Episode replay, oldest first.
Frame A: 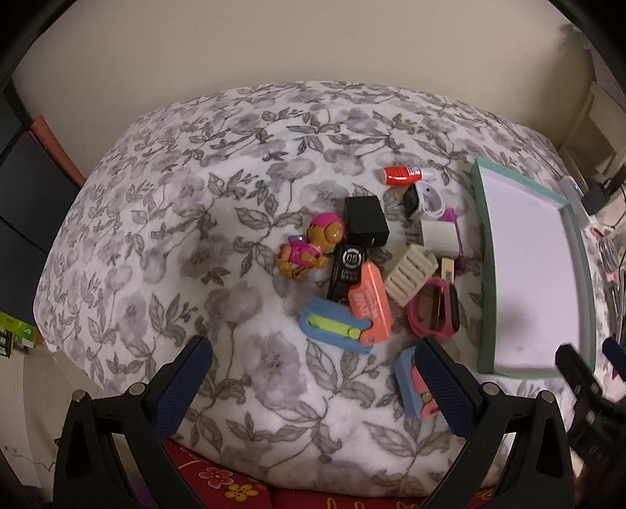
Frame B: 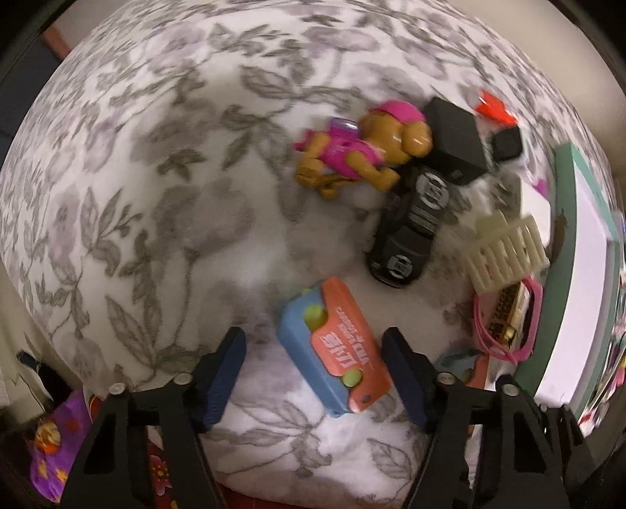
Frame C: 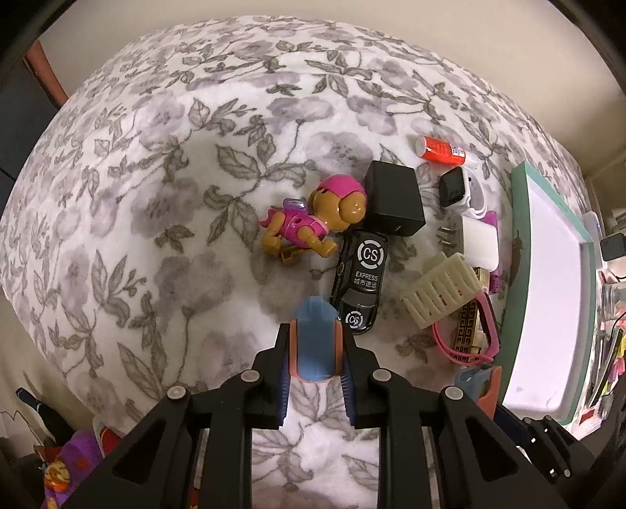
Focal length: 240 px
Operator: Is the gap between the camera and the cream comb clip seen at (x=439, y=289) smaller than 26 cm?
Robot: Yep.
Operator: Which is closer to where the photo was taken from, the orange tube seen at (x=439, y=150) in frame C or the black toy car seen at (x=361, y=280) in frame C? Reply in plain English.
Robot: The black toy car is in front.
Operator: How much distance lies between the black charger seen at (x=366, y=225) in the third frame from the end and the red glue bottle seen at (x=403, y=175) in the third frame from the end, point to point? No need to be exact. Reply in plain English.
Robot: Roughly 10 cm in a straight line.
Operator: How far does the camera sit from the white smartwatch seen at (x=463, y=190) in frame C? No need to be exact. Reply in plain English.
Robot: It's 16 cm away.
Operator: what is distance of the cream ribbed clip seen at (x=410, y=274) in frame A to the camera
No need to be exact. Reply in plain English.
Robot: 20 cm or so.
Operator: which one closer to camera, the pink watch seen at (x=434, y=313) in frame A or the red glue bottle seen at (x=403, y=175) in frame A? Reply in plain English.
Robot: the pink watch
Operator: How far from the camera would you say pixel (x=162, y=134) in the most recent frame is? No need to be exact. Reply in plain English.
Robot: The depth is 19 cm.
